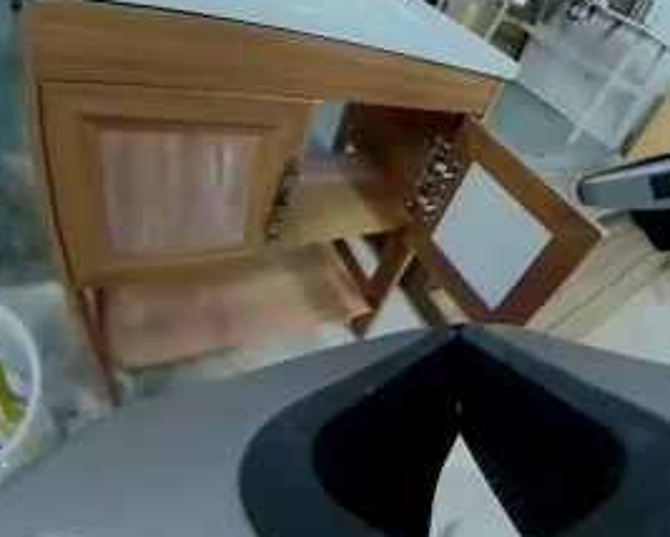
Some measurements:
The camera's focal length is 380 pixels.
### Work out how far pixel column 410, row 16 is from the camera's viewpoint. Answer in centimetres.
47.1 centimetres

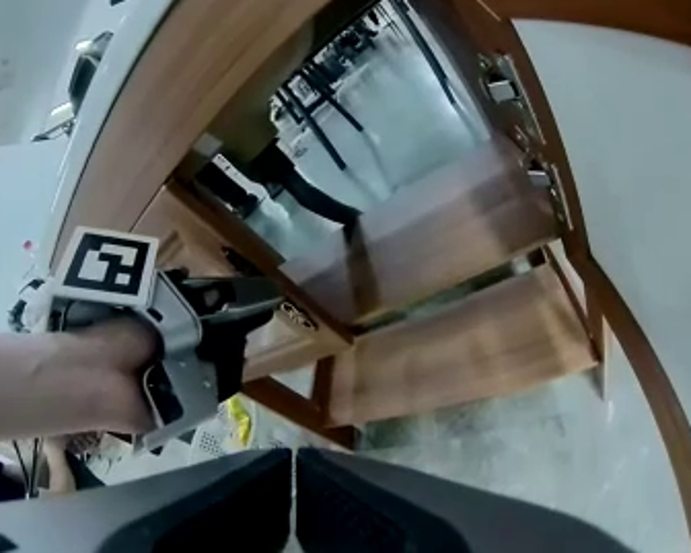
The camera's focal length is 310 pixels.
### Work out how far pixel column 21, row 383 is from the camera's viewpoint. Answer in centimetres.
11.5 centimetres

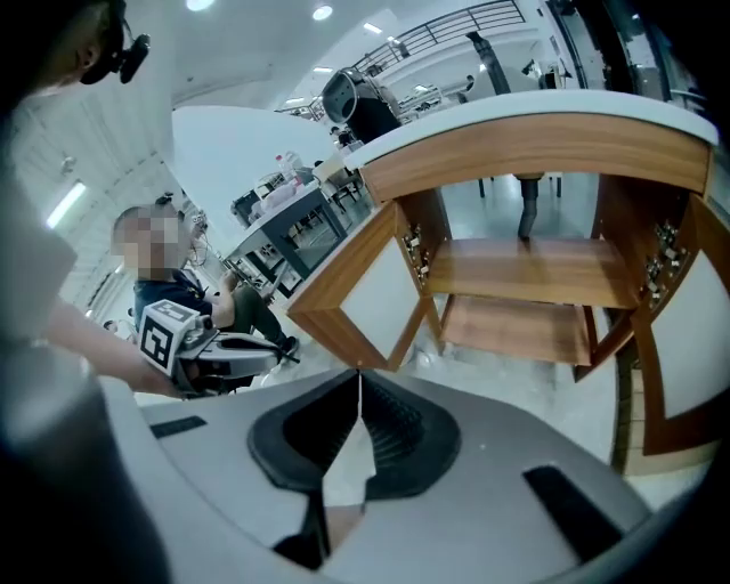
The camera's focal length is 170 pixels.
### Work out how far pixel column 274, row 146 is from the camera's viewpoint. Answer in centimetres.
280.3 centimetres

